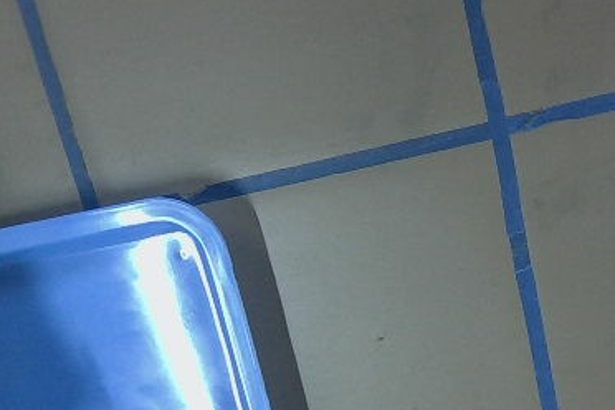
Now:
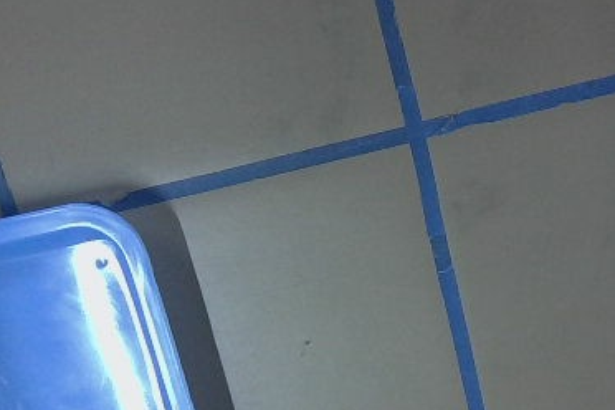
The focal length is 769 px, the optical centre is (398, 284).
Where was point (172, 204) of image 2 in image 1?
[251, 198]
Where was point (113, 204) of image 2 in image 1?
[192, 197]
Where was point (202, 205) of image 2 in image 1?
[281, 200]
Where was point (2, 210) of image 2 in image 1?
[83, 203]
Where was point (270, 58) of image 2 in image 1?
[352, 52]
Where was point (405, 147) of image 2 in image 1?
[487, 144]
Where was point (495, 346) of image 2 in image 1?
[572, 347]
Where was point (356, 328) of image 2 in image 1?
[431, 325]
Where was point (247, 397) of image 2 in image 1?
[319, 391]
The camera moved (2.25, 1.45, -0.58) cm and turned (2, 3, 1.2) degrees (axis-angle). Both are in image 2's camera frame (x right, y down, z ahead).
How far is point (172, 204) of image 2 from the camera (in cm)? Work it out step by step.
Same point in image 1: (251, 198)
Lens distortion: small
Corrected for the turn = (251, 198) rotated by (-2, -3, -1.2) degrees = (208, 228)
Parallax in x = 208 - 172 = 36 px
Pixels from centre = 208 - 398 = -190 px
Depth = (focal length * move right - pixels from centre * move ahead) / parallax = (769 * 2.25 - (-190) * (-0.58)) / 36 = (1730.25 - 110.2) / 36 = 1620.05 / 36 = 45.0 cm
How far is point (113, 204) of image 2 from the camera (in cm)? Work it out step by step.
Same point in image 1: (192, 197)
Lens distortion: small
Corrected for the turn = (192, 197) rotated by (-2, -3, -1.2) degrees = (147, 228)
Parallax in x = 147 - 113 = 34 px
Pixels from centre = 147 - 398 = -251 px
Depth = (focal length * move right - pixels from centre * move ahead) / parallax = (769 * 2.25 - (-251) * (-0.58)) / 34 = (1730.25 - 145.58) / 34 = 1584.67 / 34 = 46.6 cm
